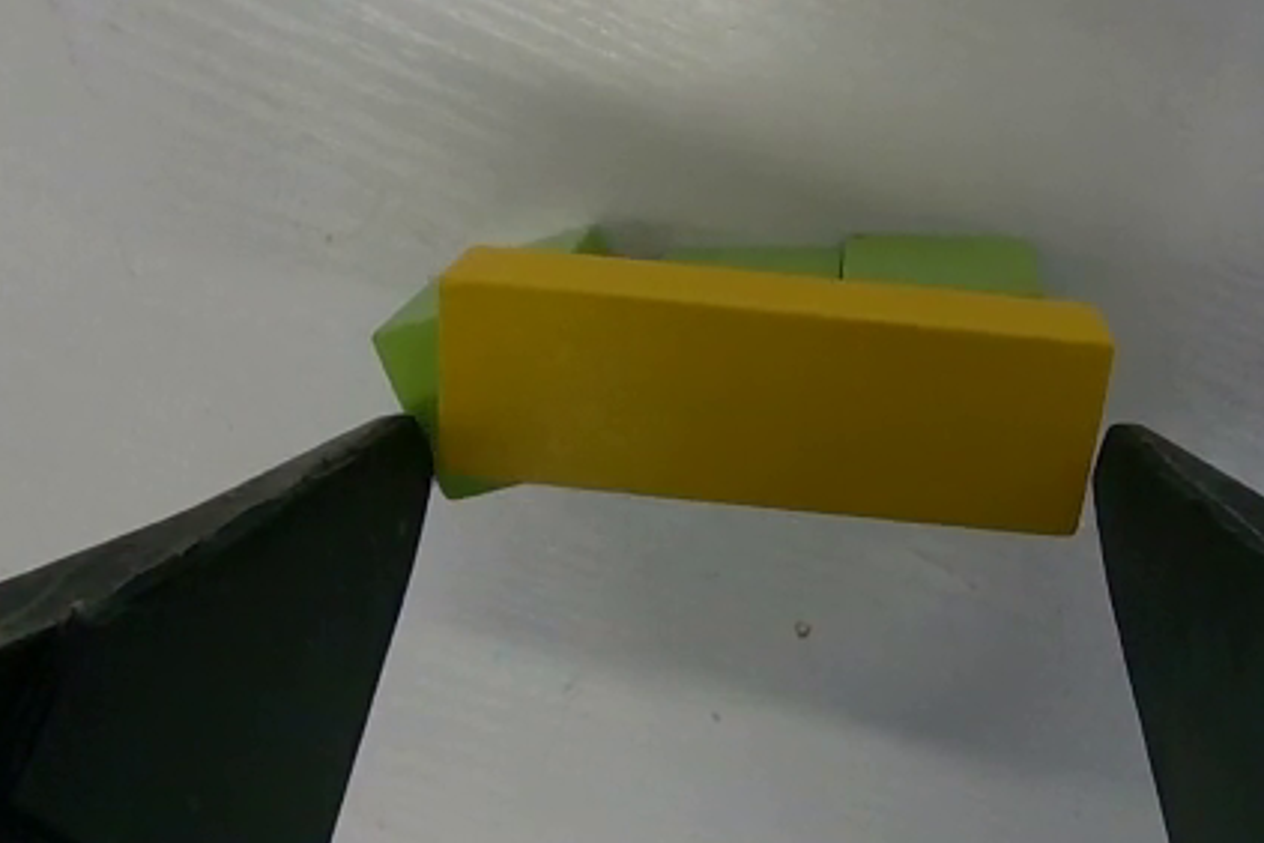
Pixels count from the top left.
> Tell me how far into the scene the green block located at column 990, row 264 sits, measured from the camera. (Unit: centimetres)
About 16 centimetres from the camera.
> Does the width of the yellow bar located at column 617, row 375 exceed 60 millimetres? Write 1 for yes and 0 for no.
0
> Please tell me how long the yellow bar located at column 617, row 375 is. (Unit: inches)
It comes to about 3 inches.
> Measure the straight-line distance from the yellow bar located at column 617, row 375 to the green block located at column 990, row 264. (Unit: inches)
I'd say 2 inches.
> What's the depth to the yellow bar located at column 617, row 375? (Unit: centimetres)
Depth: 13 centimetres.
